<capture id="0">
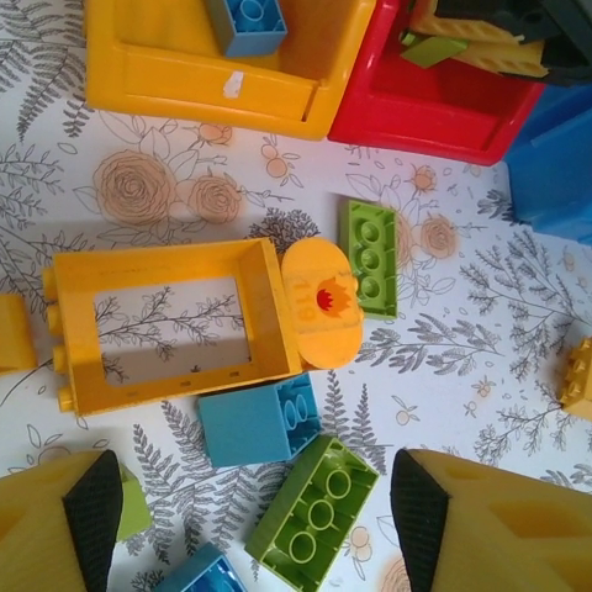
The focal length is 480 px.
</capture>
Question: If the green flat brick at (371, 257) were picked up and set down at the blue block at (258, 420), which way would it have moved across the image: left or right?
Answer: left

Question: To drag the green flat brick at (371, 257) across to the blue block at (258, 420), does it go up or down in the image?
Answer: down

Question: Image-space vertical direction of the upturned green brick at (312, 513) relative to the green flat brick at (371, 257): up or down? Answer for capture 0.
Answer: down

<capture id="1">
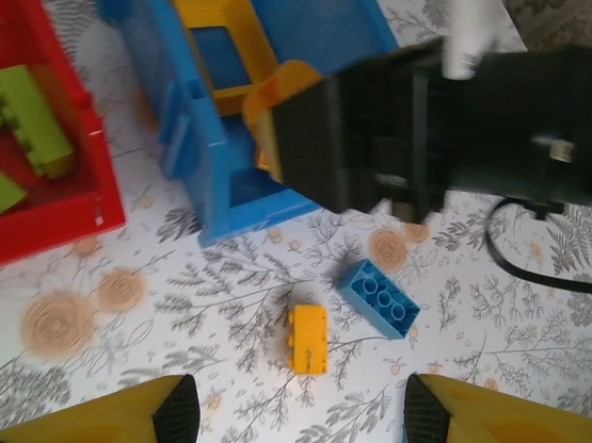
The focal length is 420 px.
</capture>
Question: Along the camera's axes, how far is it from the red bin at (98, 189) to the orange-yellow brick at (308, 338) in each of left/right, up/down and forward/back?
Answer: right by 12.5 centimeters / down by 9.8 centimeters / forward by 4.5 centimeters

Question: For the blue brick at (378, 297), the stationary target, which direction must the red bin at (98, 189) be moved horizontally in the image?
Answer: right

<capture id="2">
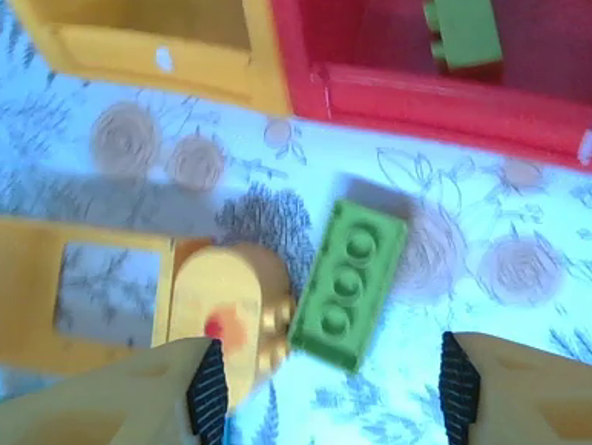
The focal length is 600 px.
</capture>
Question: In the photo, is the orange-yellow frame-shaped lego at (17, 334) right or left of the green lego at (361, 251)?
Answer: left

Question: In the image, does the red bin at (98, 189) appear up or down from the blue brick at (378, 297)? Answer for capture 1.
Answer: up

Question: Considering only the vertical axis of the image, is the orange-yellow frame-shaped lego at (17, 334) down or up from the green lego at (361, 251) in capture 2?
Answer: down

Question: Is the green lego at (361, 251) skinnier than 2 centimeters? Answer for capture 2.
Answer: no

